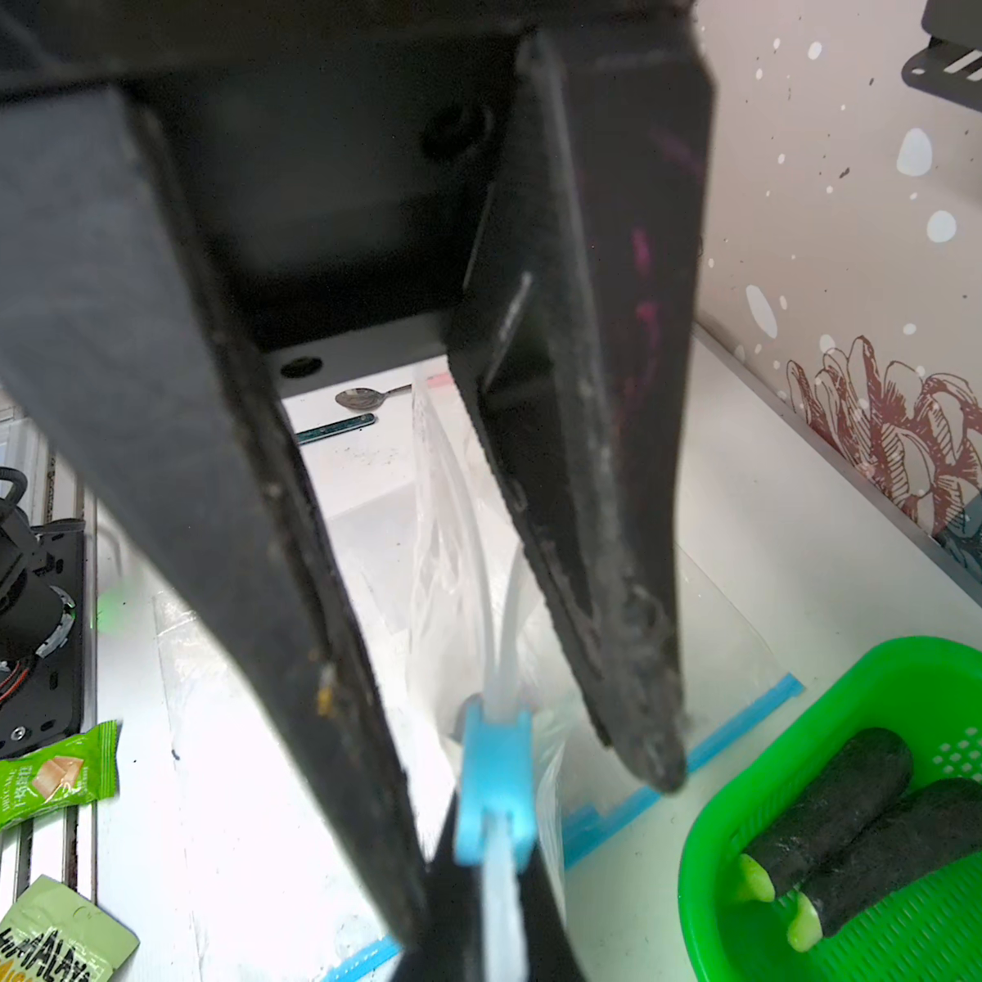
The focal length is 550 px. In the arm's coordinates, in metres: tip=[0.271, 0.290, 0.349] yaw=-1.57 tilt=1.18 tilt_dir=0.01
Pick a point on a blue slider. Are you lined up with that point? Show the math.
Blue slider: at (495, 782)
Where the gripper would land if it went straight down: (493, 946)
Error right in the picture ≈ 0.001 m
Error up in the picture ≈ -0.003 m
Picture right, in the arm's axes = (cos(yaw), sin(yaw)) = (cos(-1.57), sin(-1.57)) = (0.001, -1.000)
Picture up, in the arm's axes = (-sin(yaw), cos(yaw)) = (1.000, 0.001)
Move = error right * picture right + error up * picture up = 0.001 * (0.001, -1.000) + (-0.003) * (1.000, 0.001) = (-0.003, -0.001) m
Goal = tip + move = (0.271, 0.290) + (-0.003, -0.001) = (0.268, 0.289) m
Length of the move = sqrt((-0.003)^2 + (-0.001)^2) = 0.003 m
Lined up (within 0.02 m)? 0.003 < 0.02, so yes
